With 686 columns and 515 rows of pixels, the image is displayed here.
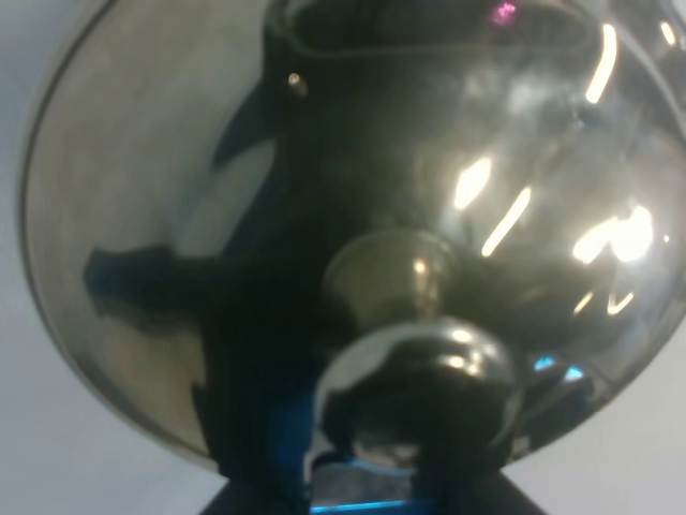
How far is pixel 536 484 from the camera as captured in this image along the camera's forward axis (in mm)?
253

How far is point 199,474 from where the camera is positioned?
0.743ft
